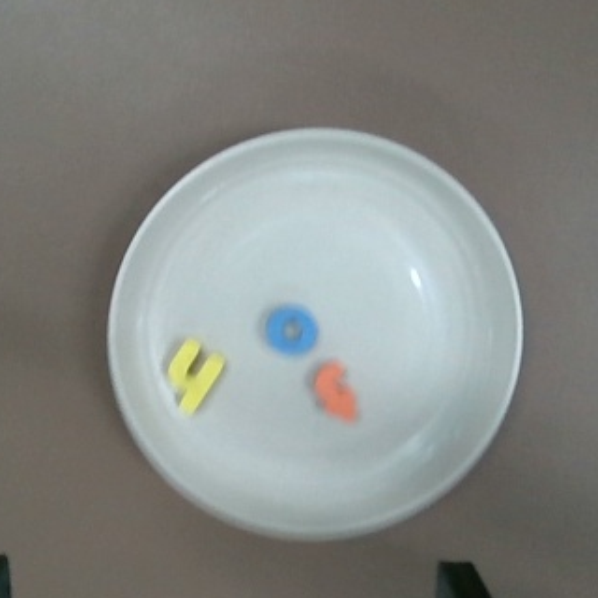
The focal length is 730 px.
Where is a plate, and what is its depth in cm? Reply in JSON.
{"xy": [316, 320], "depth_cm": 36.3}
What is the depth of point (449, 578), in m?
0.14
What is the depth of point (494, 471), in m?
0.38
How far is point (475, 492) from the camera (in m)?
0.39
